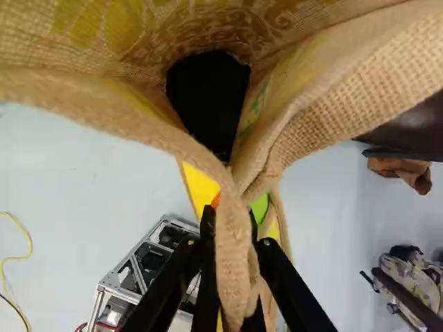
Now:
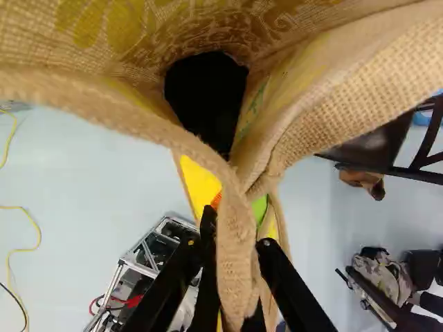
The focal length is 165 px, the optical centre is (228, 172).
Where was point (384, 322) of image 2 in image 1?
[413, 327]
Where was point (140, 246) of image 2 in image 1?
[128, 263]
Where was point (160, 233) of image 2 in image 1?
[155, 241]
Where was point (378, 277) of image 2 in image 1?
[413, 281]
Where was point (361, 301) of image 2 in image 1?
[388, 304]
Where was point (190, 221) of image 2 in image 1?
[190, 223]
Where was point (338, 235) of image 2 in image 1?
[364, 234]
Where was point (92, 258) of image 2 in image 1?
[87, 265]
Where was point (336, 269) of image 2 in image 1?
[361, 271]
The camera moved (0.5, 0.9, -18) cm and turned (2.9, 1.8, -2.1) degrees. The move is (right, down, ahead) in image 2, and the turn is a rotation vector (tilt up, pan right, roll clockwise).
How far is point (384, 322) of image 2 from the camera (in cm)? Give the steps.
In image 1: (413, 327)
Lens distortion: too large to triangulate
Estimated depth ≈ 122.8 cm
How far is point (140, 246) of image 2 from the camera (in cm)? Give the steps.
In image 1: (128, 263)
Lens distortion: small
With the camera's turn undone = (128, 263) rotated by (-2.9, -1.8, 2.1) degrees = (114, 272)
Parallax in x = 114 - 140 = -26 px
Pixels from centre = 114 - 228 = -114 px
Depth = (focal length · move right - pixels from centre · move ahead) / parallax = (165 · 0.5 - (-114) · (-18)) / (-26) = (82.5 - 2052) / (-26) = -1969.5 / (-26) = 75.8 cm
